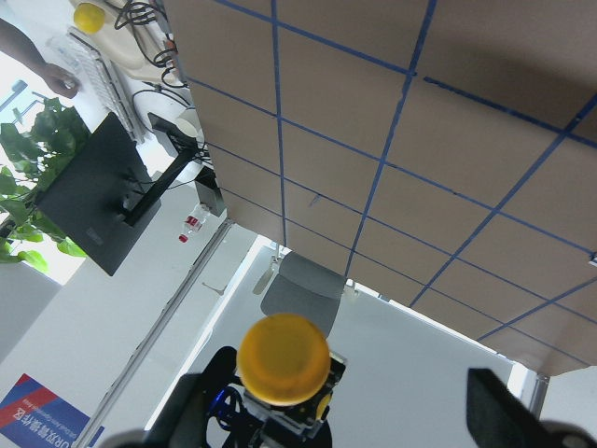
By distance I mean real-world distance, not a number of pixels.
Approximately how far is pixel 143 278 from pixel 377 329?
57.46 inches

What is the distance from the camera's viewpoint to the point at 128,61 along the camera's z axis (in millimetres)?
1128

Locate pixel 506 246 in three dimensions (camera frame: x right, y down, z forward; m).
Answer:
(0.442, 0.049, 0.928)

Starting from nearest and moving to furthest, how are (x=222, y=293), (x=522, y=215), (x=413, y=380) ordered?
(x=522, y=215)
(x=413, y=380)
(x=222, y=293)

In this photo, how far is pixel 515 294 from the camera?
107.5 centimetres

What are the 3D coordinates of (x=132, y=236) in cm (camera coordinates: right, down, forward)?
(-57.1, 4.3, 148.0)

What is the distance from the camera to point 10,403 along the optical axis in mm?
2430

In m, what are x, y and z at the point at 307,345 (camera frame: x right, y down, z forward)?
(0.003, 0.055, 0.198)

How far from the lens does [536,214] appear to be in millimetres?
797

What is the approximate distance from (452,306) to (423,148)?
68.0 cm

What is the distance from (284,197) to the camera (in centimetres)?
124.3

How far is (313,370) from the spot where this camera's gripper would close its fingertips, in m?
0.04

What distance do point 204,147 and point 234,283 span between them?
143.5 cm

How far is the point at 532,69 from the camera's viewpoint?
1.879ft

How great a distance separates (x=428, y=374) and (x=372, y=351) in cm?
32.3

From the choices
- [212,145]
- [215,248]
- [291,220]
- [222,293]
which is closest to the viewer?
[212,145]

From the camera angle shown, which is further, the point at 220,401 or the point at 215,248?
the point at 215,248

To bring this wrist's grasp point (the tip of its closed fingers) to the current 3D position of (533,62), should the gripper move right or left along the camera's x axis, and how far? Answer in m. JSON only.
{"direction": "right", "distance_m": 0.291}

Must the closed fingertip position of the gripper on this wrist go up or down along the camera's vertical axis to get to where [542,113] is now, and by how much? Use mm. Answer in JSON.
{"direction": "up", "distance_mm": 216}

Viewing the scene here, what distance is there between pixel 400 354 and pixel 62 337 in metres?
1.98

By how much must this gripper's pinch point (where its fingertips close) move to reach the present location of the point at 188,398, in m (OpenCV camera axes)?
(-0.045, -0.006, -0.032)

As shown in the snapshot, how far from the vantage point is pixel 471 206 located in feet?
2.86

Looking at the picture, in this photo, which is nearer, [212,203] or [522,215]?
[522,215]

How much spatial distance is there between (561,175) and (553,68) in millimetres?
209

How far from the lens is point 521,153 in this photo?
2.290ft

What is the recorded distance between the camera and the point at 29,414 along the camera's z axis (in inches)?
94.71

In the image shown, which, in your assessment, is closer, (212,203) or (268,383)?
(268,383)
